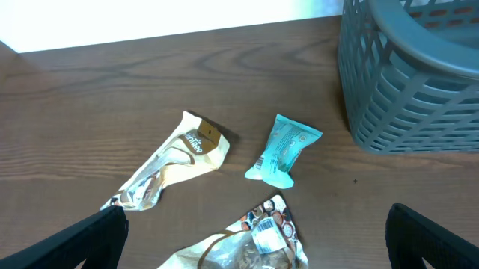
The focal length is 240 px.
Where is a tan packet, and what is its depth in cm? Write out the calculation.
Location: (190, 154)
Edge pixels: (140, 210), (213, 126)
Size in pixels = sqrt((213 - 140)^2 + (210 - 126)^2) = 111 px
Physical size ≈ 17.8 cm
Depth = focal length * physical size / size in pixels = 240 * 17.8 / 111 = 38.5 cm
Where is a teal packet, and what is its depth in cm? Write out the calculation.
Location: (293, 135)
Edge pixels: (268, 183), (300, 123)
Size in pixels = sqrt((300 - 268)^2 + (183 - 123)^2) = 68 px
Physical size ≈ 11.6 cm
Depth = focal length * physical size / size in pixels = 240 * 11.6 / 68 = 40.9 cm
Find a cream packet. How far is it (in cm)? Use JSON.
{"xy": [257, 243], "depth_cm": 34.1}
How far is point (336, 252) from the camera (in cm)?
34.9
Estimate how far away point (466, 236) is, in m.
0.334
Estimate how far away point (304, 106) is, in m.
0.452
